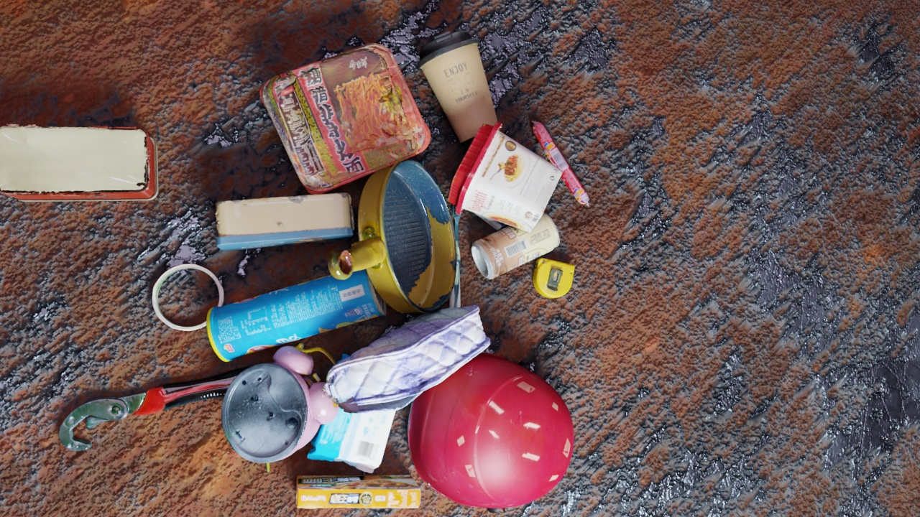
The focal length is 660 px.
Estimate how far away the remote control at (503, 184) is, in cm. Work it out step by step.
Edges: (509, 137), (482, 217)
Actual size across the line of sight ~ 12.3 cm
Size in the image = sqrt((509 - 482)**2 + (217 - 137)**2) = 84 px
Depth = focal length * actual size / size in the image = 660 * 12.3 / 84 = 96.6 cm
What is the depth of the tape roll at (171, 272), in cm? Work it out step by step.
Edges: (151, 297), (224, 297)
Actual size across the line of sight ~ 9.4 cm
Size in the image = 224 - 151 = 73 px
Depth = focal length * actual size / size in the image = 660 * 9.4 / 73 = 85.0 cm
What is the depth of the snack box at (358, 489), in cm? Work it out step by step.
Edges: (296, 491), (421, 491)
Actual size across the line of sight ~ 16.0 cm
Size in the image = 421 - 296 = 125 px
Depth = focal length * actual size / size in the image = 660 * 16.0 / 125 = 84.5 cm
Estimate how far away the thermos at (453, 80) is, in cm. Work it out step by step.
Edges: (440, 34), (490, 125)
Actual size across the line of sight ~ 14.6 cm
Size in the image = sqrt((490 - 440)**2 + (125 - 34)**2) = 104 px
Depth = focal length * actual size / size in the image = 660 * 14.6 / 104 = 92.7 cm
